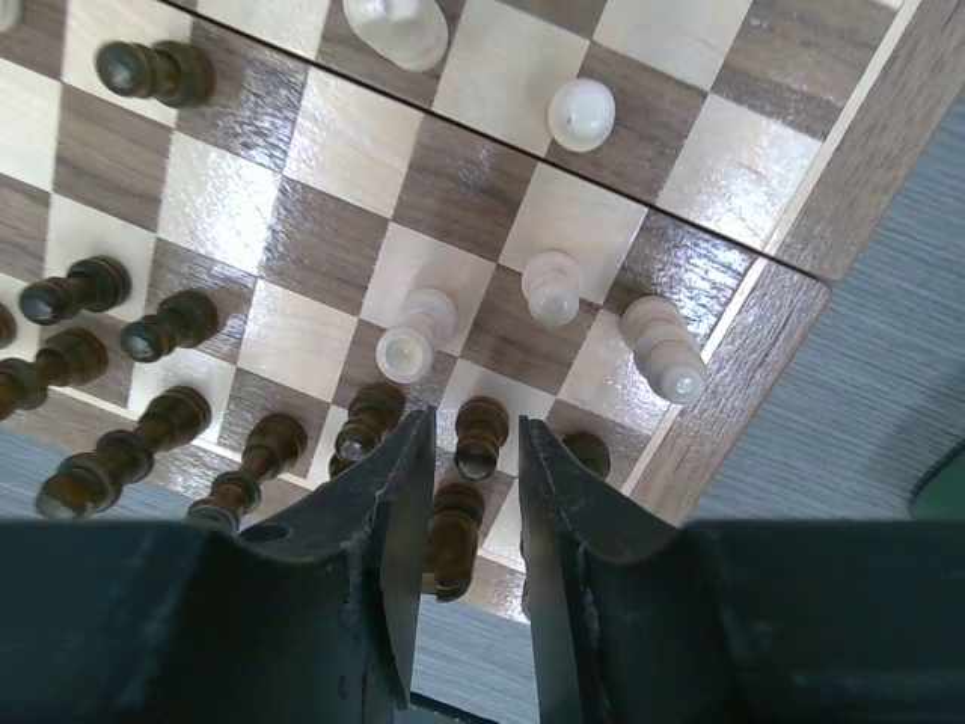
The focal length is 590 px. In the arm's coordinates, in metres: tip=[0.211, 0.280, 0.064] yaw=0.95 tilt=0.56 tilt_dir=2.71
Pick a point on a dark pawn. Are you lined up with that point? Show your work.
Dark pawn: pixel (95, 285)
Where the gripper would land: (483, 402)
Error right in the image ≈ -0.106 m
Error up in the image ≈ 0.033 m
Image right, in the arm's axes = (cos(yaw), sin(yaw)) = (cos(0.95), sin(0.95)) = (0.582, 0.813)
Image up, in the arm's axes = (-sin(yaw), cos(yaw)) = (-0.813, 0.582)
Move = error right · image right + error up · image up = -0.106 · (0.582, 0.813) + 0.033 · (-0.813, 0.582) = (-0.089, -0.067) m
Goal = tip + move = (0.211, 0.280) + (-0.089, -0.067) = (0.122, 0.213) m
Distance to move = √((-0.089)² + (-0.067)²) = 0.111 m
Lined up (within 0.02 m)? 0.111 ≥ 0.02, so no
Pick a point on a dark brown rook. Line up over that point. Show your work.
Dark brown rook: pixel (88, 481)
Where the gripper would land: (483, 402)
Error right in the image ≈ -0.089 m
Error up in the image ≈ -0.007 m
Image right, in the arm's axes = (cos(yaw), sin(yaw)) = (cos(0.95), sin(0.95)) = (0.582, 0.813)
Image up, in the arm's axes = (-sin(yaw), cos(yaw)) = (-0.813, 0.582)
Move = error right · image right + error up · image up = -0.089 · (0.582, 0.813) + (-0.007) · (-0.813, 0.582) = (-0.046, -0.076) m
Goal = tip + move = (0.211, 0.280) + (-0.046, -0.076) = (0.165, 0.204) m
Distance to move = √((-0.046)² + (-0.076)²) = 0.089 m
Already lined up (within 0.02 m)? 0.089 ≥ 0.02, so no
